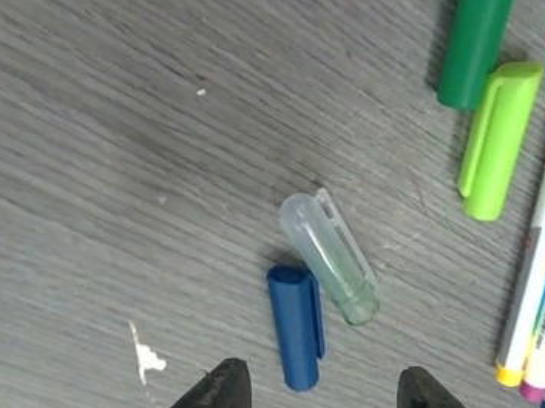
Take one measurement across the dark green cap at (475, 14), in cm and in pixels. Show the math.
Real span ≈ 1.2 cm
Edge pixels: (456, 10), (505, 22)
Span in the image = sqrt((505 - 456)^2 + (22 - 10)^2) = 50 px
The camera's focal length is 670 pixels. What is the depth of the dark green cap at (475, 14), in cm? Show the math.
Depth = focal length * real span / span in the image = 670 * 1.2 / 50 = 16.1 cm
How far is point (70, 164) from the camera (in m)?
0.165
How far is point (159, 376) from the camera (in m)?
0.207
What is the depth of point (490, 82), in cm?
16.5
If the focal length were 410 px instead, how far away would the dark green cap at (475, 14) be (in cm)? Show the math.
Depth = focal length * real span / span in the image = 410 * 1.2 / 50 = 9.8 cm
